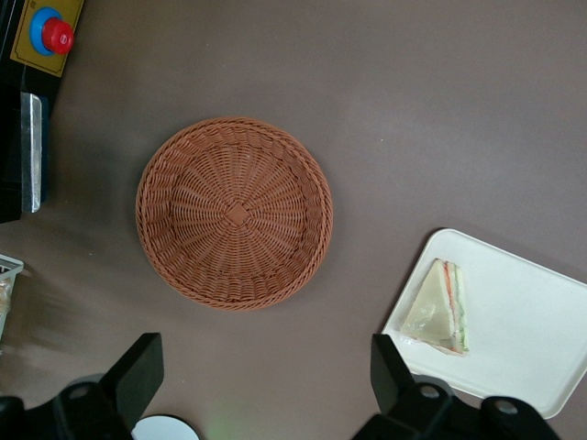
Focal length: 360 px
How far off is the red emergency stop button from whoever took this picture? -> about 45.0 cm
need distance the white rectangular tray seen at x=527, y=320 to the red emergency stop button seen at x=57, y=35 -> about 84.4 cm
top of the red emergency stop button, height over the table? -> about 8.9 cm
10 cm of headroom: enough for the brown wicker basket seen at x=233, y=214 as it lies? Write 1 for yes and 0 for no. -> 1
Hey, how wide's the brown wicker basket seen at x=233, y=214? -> about 29.1 cm
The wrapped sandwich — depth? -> about 62.1 cm
